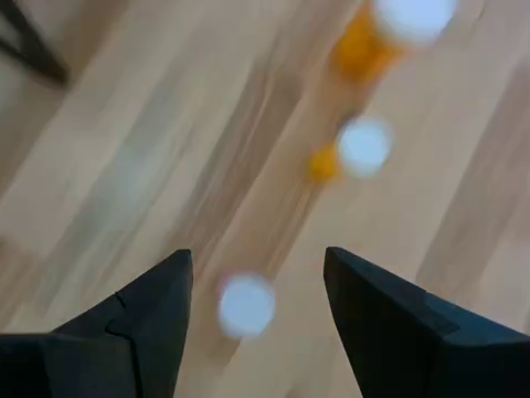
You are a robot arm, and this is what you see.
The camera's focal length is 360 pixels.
The gripper's remaining advance to be level with the small white-capped bottle is 51mm.
In image space, the end effector points at the small white-capped bottle after moving down.
